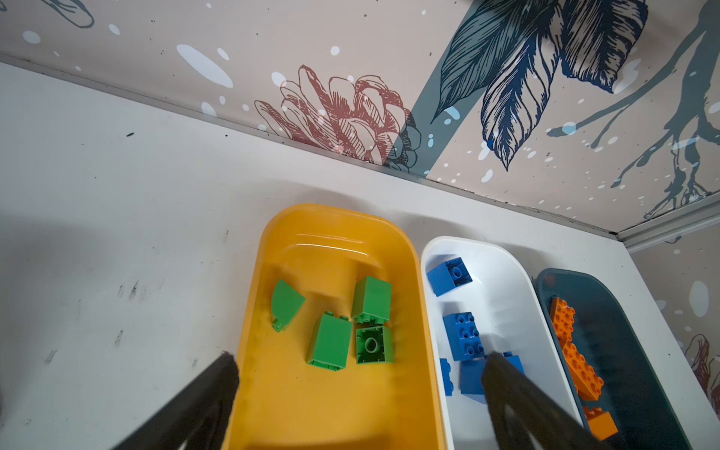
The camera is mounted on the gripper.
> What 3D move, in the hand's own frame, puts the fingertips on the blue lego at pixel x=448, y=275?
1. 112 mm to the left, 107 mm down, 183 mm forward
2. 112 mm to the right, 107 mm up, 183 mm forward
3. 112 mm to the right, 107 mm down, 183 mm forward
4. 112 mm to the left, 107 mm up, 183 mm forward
3.
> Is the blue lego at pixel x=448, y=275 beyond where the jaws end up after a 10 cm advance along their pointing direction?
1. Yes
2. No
1.
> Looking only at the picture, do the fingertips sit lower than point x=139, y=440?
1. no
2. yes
1.
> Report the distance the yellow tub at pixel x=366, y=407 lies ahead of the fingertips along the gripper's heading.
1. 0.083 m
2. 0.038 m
1.
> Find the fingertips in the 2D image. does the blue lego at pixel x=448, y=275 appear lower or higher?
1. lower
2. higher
2.
